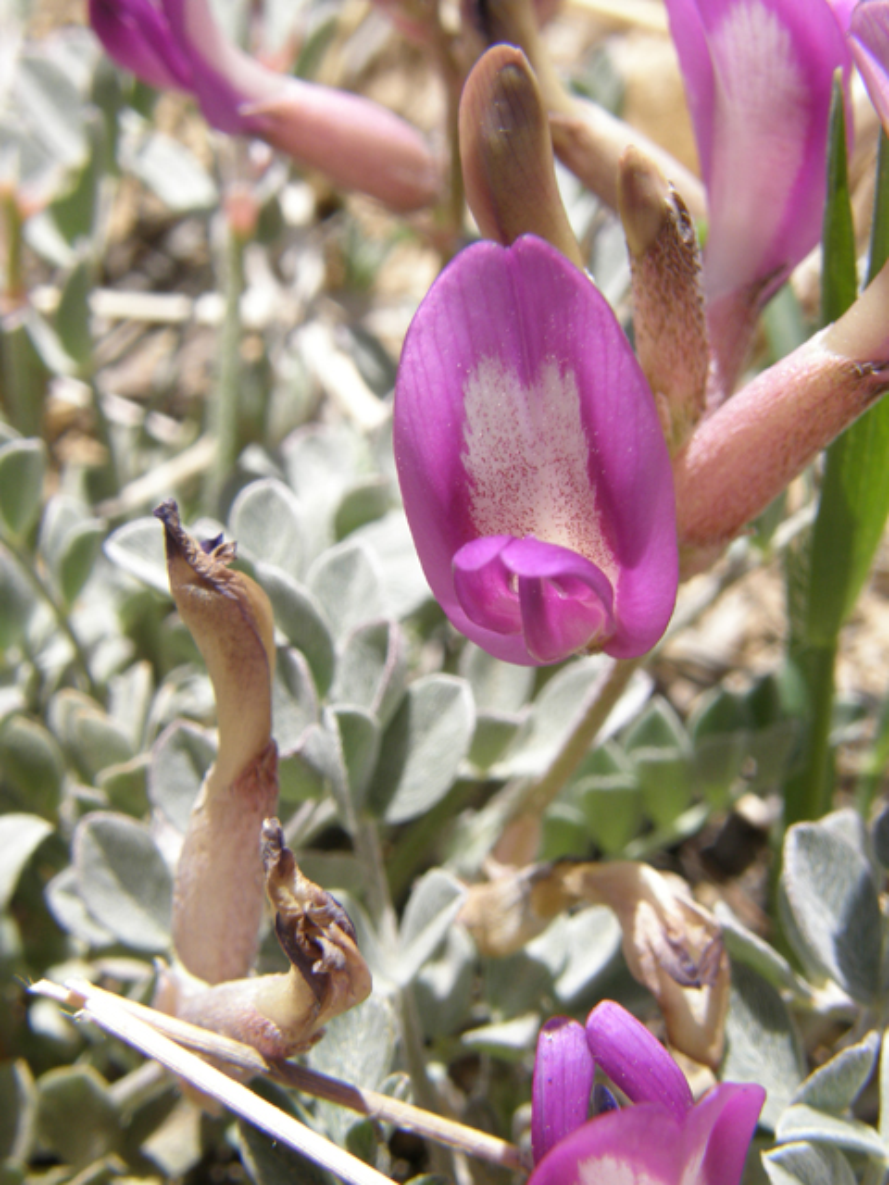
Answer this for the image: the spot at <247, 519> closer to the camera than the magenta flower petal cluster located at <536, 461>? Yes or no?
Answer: No.
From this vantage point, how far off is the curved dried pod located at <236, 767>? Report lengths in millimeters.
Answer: 68
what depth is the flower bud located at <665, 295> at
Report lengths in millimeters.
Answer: 64
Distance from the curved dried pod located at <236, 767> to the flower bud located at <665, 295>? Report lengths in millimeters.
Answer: 25
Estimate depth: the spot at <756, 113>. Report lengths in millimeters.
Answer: 68
